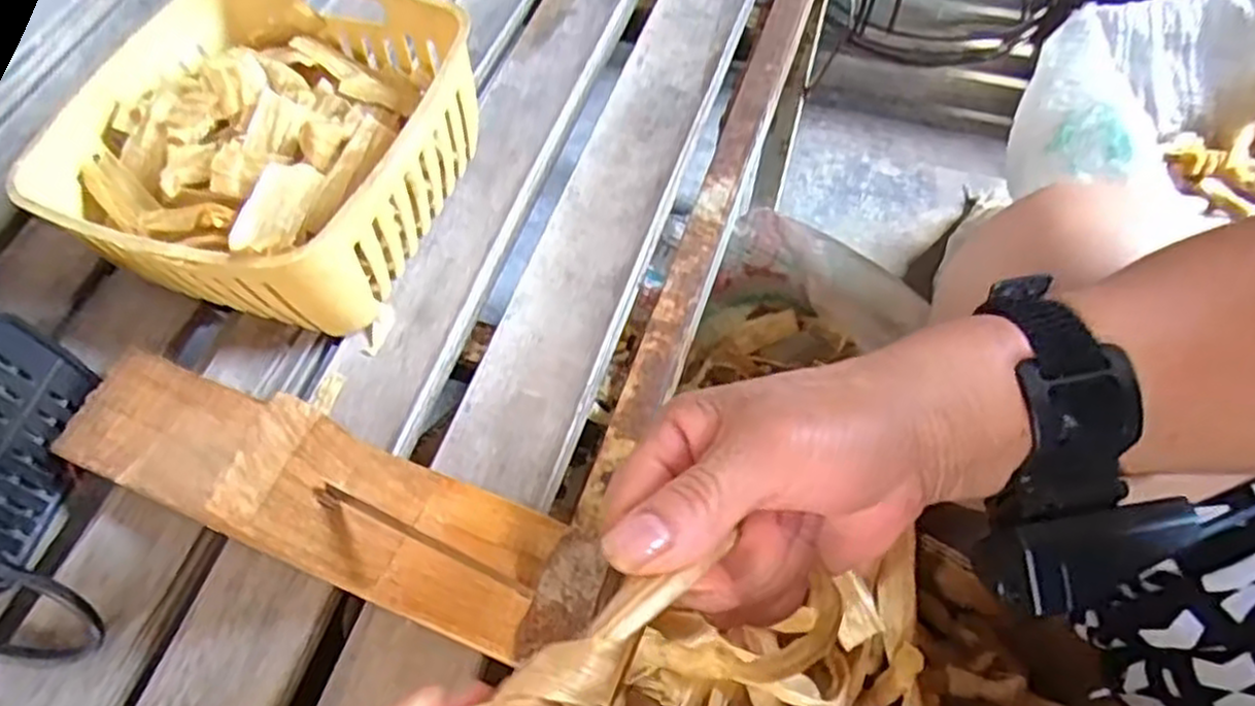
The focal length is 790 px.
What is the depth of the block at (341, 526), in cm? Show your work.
Edge pixels: (91, 394), (542, 601)
Physical size ≈ 19.3 cm
Apparent size = √((542 - 91)² + (601 - 394)²) = 496 px
Distance from the camera = focal length · physical size / apparent size = 790 · 19.3 / 496 = 30.7 cm
